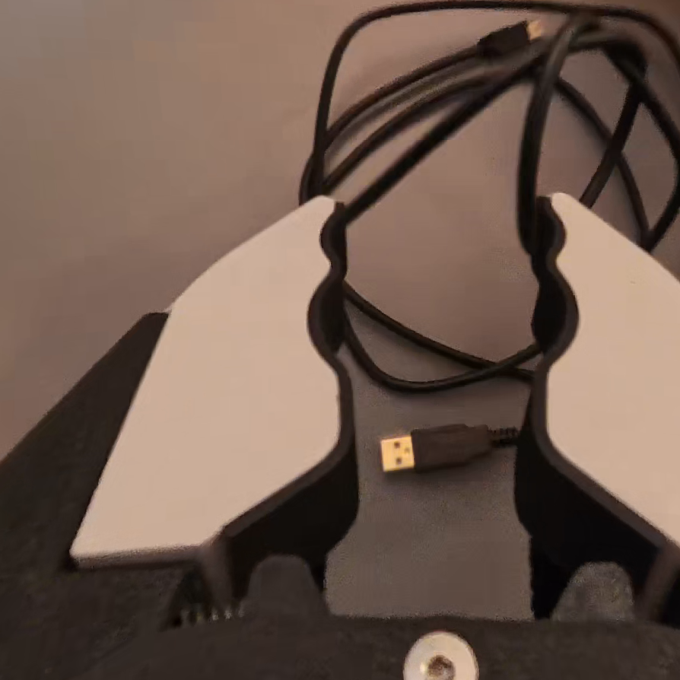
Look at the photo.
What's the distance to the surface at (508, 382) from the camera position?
Roughly 25.6 centimeters.
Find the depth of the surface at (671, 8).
Roughly 26.4 centimeters.
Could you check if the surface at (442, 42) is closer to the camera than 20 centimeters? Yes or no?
No.
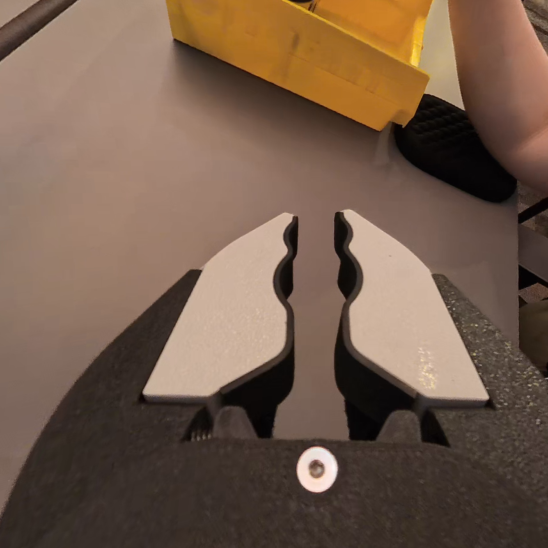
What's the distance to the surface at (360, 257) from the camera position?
Roughly 9.8 centimeters.
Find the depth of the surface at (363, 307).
Roughly 8.2 centimeters.
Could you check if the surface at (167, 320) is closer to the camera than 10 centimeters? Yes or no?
Yes.
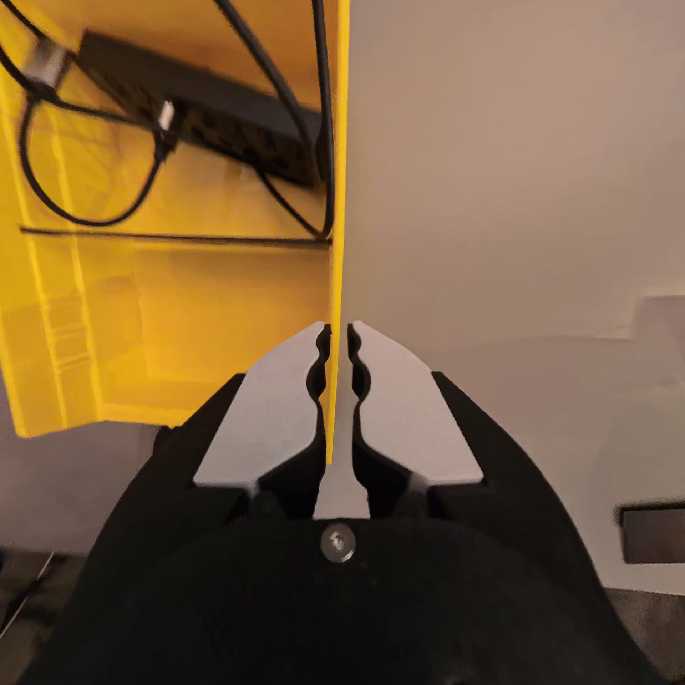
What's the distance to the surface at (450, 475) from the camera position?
Roughly 6.5 centimeters.
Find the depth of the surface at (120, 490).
Roughly 32.4 centimeters.
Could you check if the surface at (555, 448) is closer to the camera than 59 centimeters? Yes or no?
Yes.
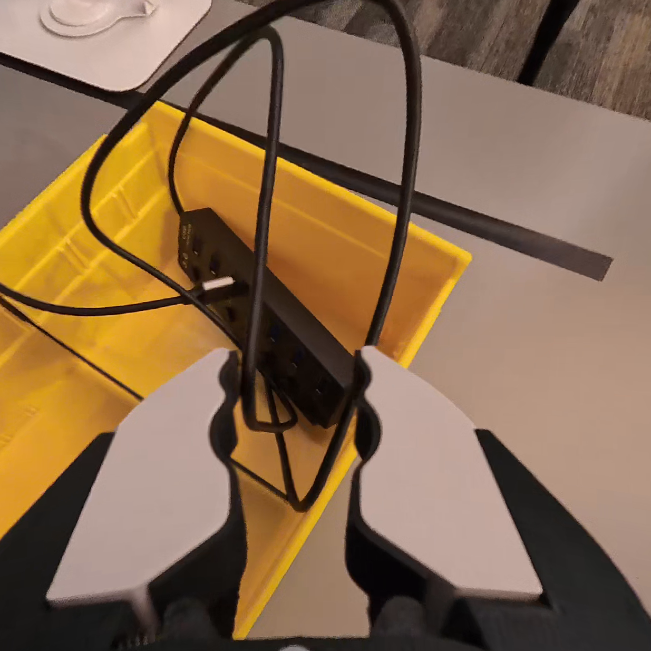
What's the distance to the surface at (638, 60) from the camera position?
Roughly 160.3 centimeters.
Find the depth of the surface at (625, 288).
Roughly 33.4 centimeters.
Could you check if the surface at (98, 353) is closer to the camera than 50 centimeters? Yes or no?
Yes.
